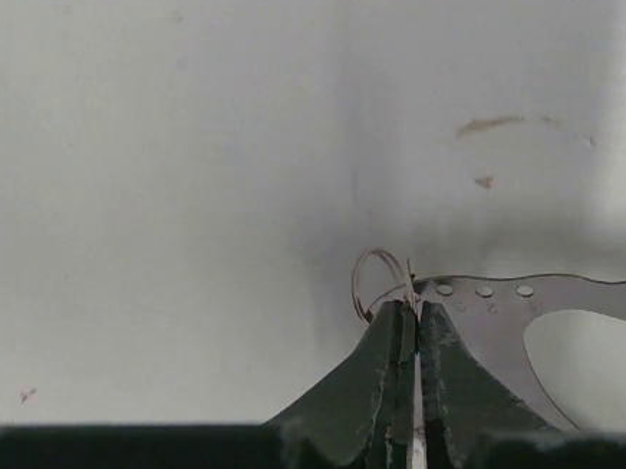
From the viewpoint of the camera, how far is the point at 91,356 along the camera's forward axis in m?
0.249

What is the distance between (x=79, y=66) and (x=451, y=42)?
10.1 cm

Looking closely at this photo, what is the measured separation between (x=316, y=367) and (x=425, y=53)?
4.57 inches

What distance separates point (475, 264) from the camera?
0.177 m

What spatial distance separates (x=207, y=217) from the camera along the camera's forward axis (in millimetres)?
197

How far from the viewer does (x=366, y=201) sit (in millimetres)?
177

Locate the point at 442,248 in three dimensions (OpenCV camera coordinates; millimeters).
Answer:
(38, 4, 178)

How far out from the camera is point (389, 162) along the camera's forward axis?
169 mm

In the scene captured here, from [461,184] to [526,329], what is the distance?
0.044 meters

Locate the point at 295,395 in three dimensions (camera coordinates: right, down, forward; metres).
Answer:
(-0.005, 0.058, 0.230)

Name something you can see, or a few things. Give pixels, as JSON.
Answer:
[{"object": "small wire ring", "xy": [379, 283]}]

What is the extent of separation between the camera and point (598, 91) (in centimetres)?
14.1

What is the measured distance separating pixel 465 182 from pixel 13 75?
129 millimetres

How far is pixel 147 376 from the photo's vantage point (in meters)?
0.246

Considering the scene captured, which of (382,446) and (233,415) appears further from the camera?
(233,415)

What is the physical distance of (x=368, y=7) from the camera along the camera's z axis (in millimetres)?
149

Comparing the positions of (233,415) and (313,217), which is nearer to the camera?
(313,217)
